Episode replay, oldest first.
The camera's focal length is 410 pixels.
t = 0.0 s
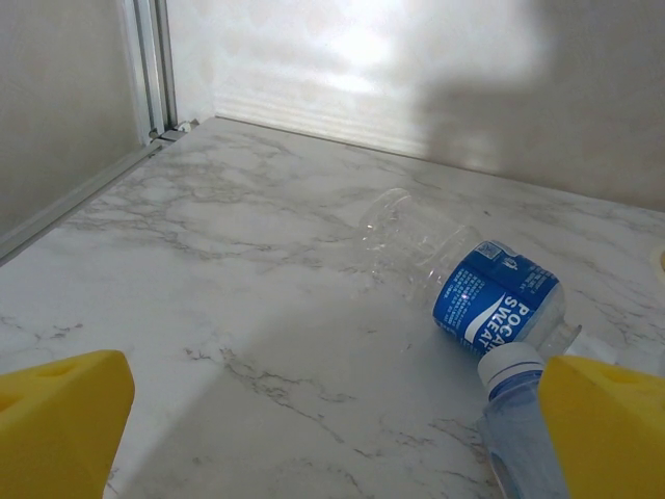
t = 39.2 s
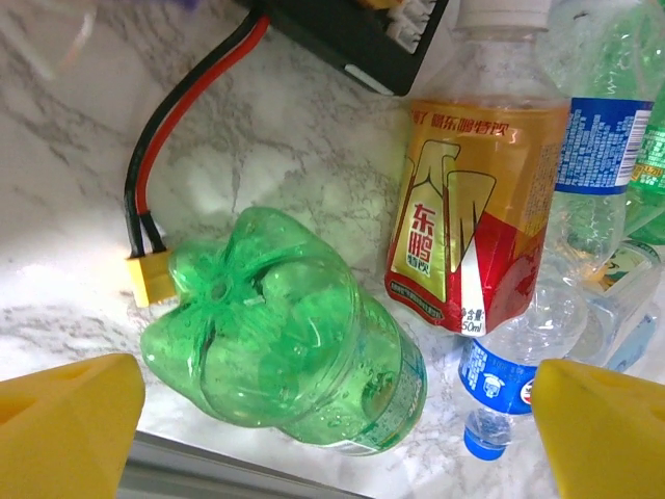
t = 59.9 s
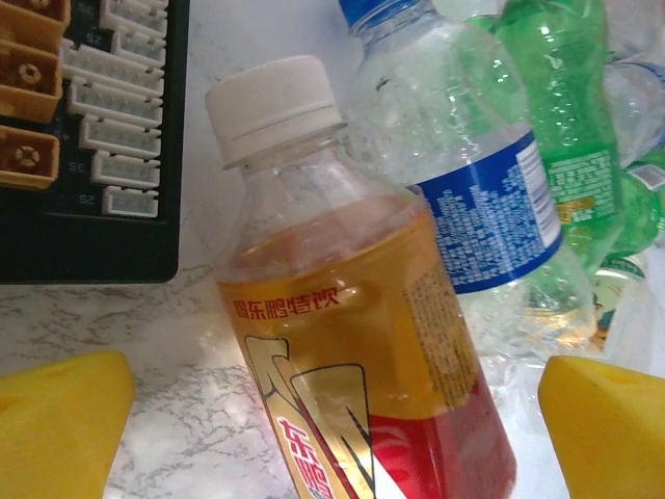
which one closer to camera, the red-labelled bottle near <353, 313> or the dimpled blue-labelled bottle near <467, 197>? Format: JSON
{"result": "red-labelled bottle"}
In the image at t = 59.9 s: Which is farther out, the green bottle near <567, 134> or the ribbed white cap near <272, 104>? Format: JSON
{"result": "green bottle"}
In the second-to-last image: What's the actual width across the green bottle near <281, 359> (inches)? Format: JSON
{"result_in": 2.2}
